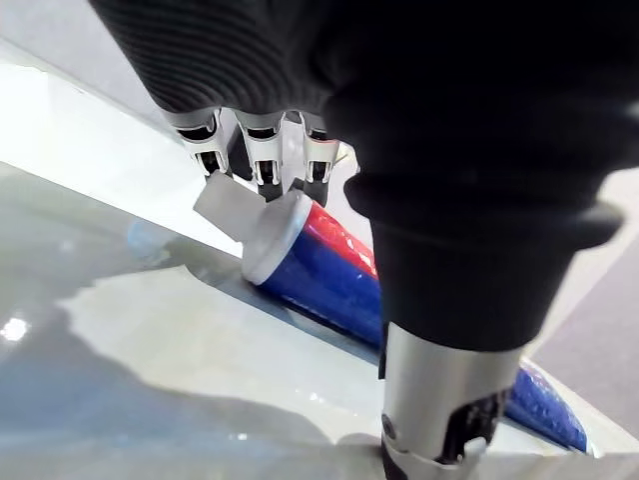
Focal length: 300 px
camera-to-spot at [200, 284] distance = 12 cm
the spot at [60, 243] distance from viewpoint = 11 cm
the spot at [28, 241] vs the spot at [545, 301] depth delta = 5 cm
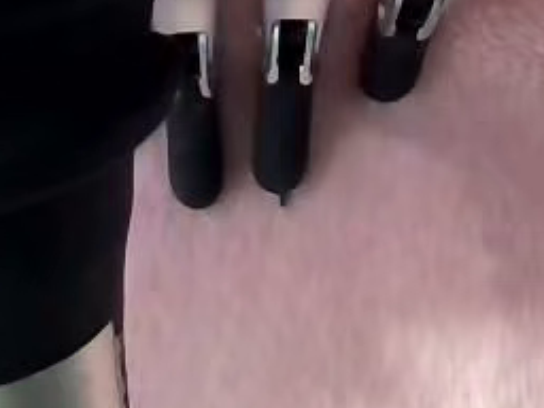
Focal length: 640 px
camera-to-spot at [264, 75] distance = 15 cm
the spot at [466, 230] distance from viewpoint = 17 cm
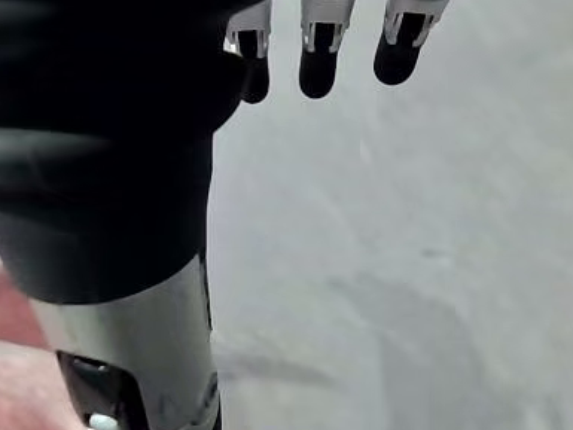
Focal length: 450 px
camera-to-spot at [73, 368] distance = 7 cm
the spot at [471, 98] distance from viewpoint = 50 cm
